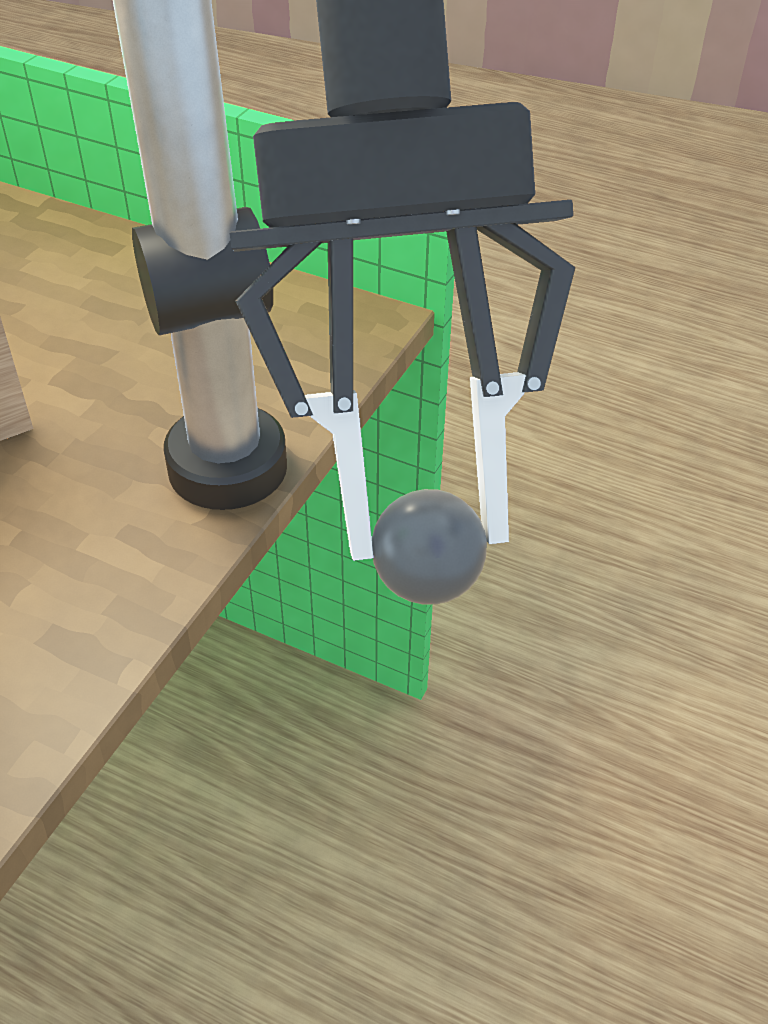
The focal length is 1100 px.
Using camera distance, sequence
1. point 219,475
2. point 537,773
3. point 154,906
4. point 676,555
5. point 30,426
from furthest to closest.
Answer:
point 676,555 → point 537,773 → point 154,906 → point 30,426 → point 219,475

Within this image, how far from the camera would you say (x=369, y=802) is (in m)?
1.399

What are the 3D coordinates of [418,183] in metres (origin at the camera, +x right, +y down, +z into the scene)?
(0.012, -0.110, 0.367)

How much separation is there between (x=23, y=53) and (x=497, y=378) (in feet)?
2.963

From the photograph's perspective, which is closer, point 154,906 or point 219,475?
point 219,475

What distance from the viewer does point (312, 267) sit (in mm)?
1078

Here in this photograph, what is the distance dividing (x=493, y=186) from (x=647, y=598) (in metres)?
1.336

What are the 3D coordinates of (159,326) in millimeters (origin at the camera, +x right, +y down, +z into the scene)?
(-149, -124, 732)

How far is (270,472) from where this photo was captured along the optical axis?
2.798ft

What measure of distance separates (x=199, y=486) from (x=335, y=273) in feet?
1.596

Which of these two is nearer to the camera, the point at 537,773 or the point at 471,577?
the point at 471,577

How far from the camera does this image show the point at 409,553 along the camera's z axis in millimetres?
387

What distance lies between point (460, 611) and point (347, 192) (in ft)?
4.204

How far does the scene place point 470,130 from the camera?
0.365 m

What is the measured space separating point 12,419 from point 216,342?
23.7 cm

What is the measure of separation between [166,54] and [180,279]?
13.9cm

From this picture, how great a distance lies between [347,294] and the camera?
376 mm

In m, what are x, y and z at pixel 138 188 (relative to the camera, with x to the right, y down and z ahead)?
(-0.249, -0.328, 1.115)

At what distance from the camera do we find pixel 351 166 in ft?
1.193

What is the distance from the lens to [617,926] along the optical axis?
1291 mm

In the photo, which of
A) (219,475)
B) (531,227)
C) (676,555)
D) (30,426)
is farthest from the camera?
(531,227)

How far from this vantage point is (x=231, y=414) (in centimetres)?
81.5
